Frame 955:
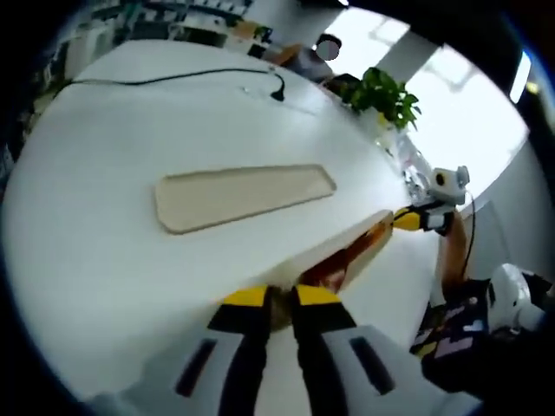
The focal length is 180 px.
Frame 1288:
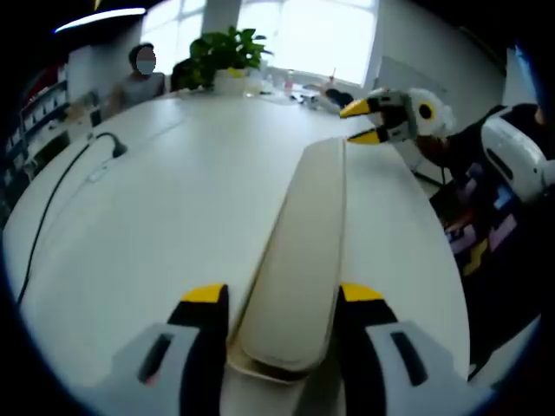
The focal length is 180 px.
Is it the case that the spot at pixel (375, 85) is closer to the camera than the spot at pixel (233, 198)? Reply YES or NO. NO.
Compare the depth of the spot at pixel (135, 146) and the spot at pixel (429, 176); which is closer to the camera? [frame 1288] The spot at pixel (135, 146).
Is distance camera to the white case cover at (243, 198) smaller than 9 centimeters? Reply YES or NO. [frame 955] NO.
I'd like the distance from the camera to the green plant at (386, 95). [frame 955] 67.5 centimeters.
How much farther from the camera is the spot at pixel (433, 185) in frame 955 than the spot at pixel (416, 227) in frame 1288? 6.2 centimeters.
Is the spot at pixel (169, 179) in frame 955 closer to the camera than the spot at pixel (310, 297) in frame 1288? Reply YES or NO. NO.
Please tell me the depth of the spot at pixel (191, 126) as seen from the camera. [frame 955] 19.5 centimeters.
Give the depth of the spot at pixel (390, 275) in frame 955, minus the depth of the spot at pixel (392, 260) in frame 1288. 7.9 centimeters.
